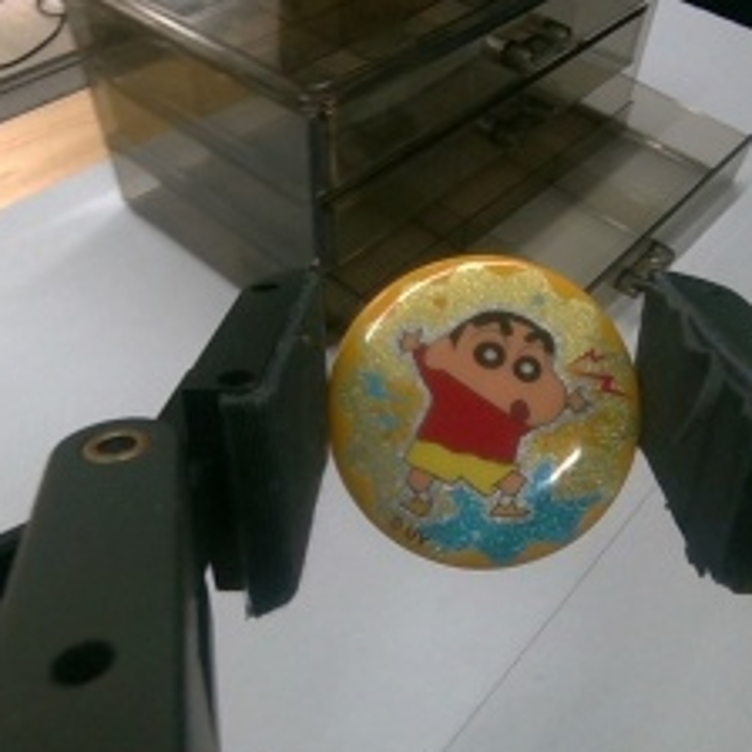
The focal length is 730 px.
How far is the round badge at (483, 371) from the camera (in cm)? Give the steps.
Physical span ≈ 4.1 cm
Edges: (483, 256), (483, 565)
Apparent span = 565 − 256 = 309 px
Depth = focal length × physical span / apparent span = 730 × 4.1 / 309 = 9.7 cm
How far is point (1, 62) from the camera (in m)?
1.611
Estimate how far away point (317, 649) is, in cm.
21.7
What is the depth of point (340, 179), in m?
0.236
